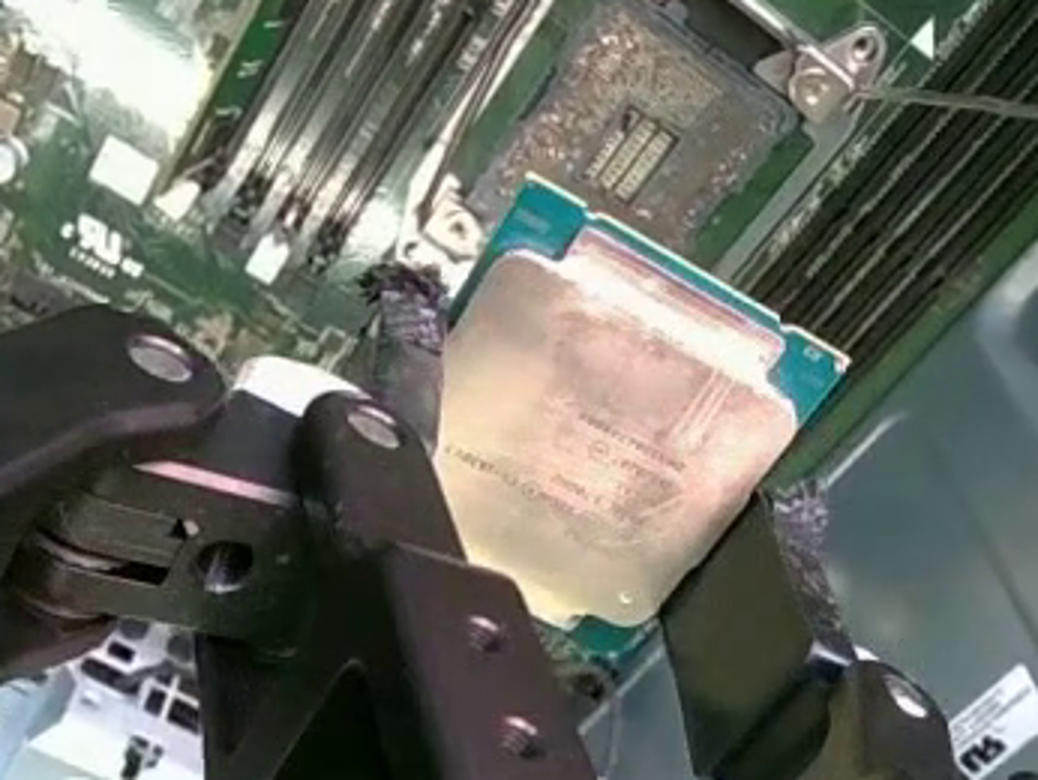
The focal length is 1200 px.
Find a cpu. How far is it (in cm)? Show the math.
Location: (619, 424)
Endpoints: (447, 339), (733, 510)
Size in the image = sqrt((733 - 447)**2 + (510 - 339)**2) = 333 px
Real size ~ 4.1 cm
Distance from the camera = focal length * real size / size in the image = 1200 * 4.1 / 333 = 14.8 cm
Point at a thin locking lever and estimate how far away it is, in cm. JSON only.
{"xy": [1003, 100], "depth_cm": 25.8}
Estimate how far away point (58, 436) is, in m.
0.088
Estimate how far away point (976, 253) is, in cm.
27.8
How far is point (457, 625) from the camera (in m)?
0.086
